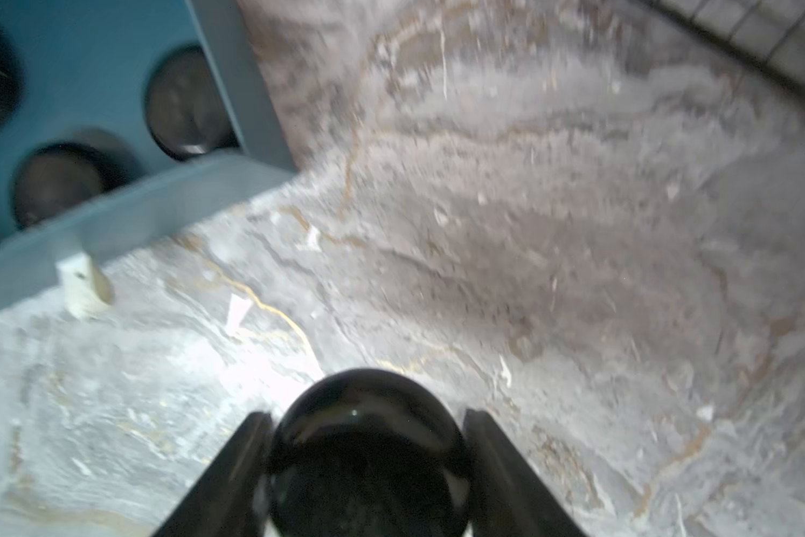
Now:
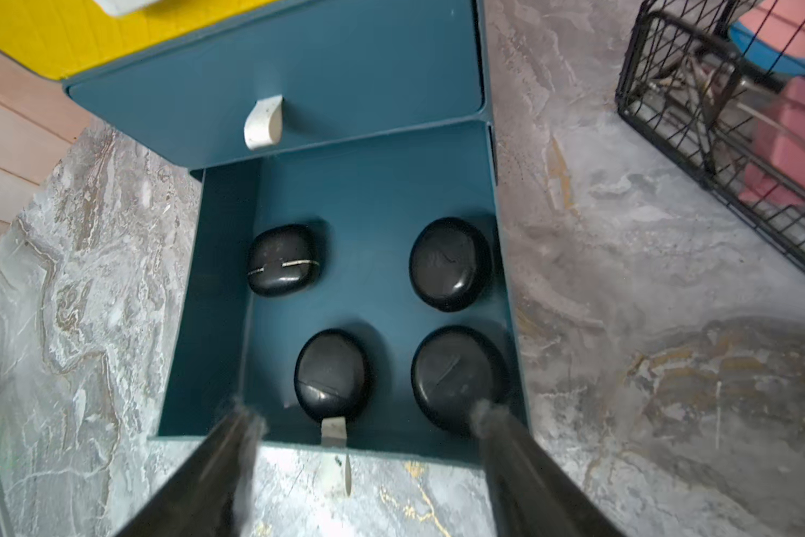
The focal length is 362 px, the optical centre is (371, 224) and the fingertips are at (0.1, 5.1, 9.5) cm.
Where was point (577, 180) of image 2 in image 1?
out of view
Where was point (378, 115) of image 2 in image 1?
out of view
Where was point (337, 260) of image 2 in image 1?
[33, 67]
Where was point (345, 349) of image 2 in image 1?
[70, 165]
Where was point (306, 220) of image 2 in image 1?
out of view
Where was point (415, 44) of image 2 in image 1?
out of view
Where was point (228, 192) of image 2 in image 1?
out of view
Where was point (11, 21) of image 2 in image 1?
out of view
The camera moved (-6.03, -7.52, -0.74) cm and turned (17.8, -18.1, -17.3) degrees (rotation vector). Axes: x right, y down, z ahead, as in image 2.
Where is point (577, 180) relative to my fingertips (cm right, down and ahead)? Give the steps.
Same point in image 1: out of view, so can't triangulate
Depth ≈ 21.6 cm
Right of the camera ≈ 12.3 cm
Down from the camera ≈ -2.4 cm
From the fingertips = (right, down, depth) - fingertips = (12.3, -2.4, 21.6) - (0.1, 5.1, 9.5) = (12.2, -7.5, 12.1) cm
Would closing now pinch that exact spot? no
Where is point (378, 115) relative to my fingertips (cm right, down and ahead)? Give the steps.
Same point in image 1: out of view, so can't triangulate
Depth ≈ 16.5 cm
Right of the camera ≈ 0.3 cm
Down from the camera ≈ -4.6 cm
From the fingertips = (right, down, depth) - fingertips = (0.3, -4.6, 16.5) - (0.1, 5.1, 9.5) = (0.2, -9.7, 7.0) cm
Would closing now pinch that exact spot? no
